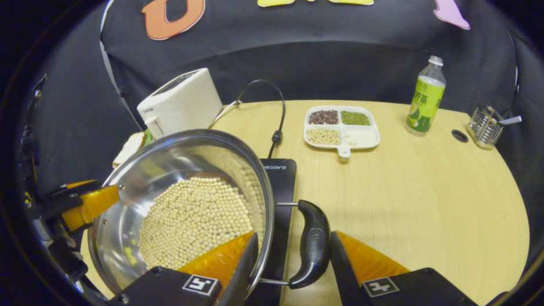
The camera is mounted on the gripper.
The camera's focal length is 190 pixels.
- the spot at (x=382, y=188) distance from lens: 0.263 meters
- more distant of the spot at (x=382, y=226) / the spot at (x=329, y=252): the spot at (x=382, y=226)
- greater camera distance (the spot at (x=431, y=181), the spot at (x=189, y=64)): the spot at (x=189, y=64)
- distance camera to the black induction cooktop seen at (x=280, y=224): 0.223 meters
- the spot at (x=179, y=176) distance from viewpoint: 0.255 meters
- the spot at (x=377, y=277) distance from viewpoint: 0.064 meters
